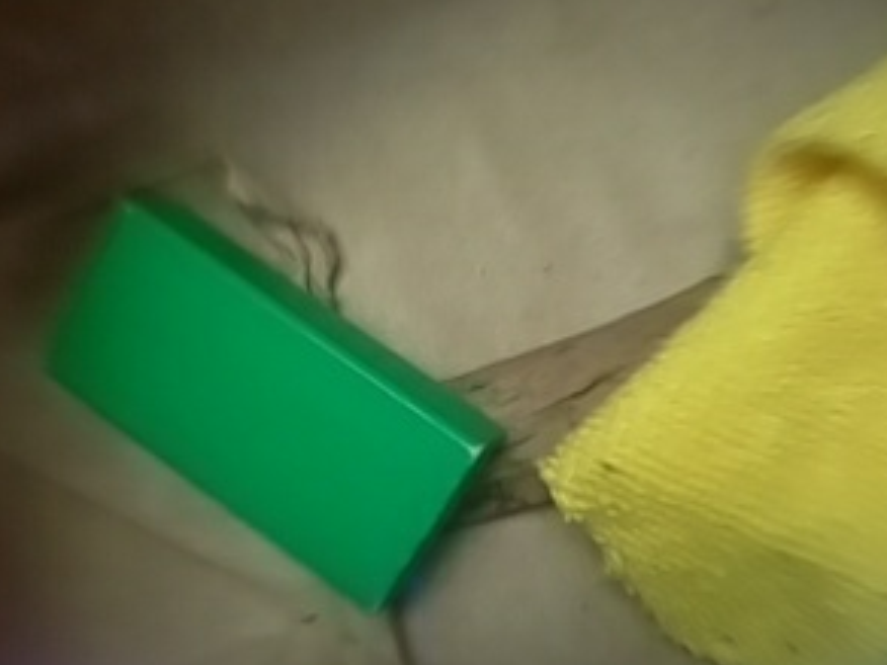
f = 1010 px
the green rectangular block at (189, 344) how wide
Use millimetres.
approx. 31mm

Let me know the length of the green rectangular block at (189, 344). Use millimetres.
approx. 62mm

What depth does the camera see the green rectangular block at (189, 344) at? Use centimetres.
approx. 14cm

